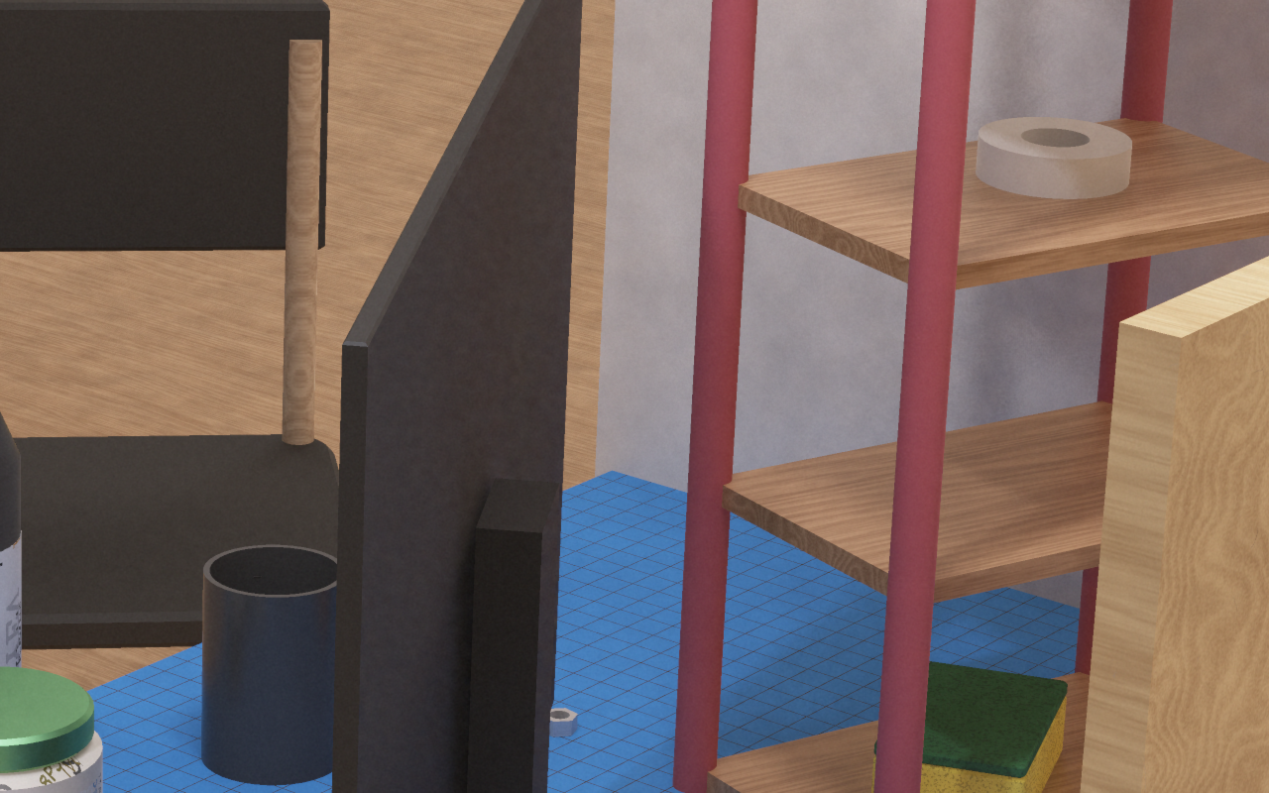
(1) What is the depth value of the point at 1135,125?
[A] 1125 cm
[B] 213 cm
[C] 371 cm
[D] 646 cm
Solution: [B] 213 cm
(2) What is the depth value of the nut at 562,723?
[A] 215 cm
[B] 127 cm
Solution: [A] 215 cm
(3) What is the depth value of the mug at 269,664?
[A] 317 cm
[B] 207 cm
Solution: [B] 207 cm
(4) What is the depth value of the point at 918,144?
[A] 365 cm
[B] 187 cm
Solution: [B] 187 cm
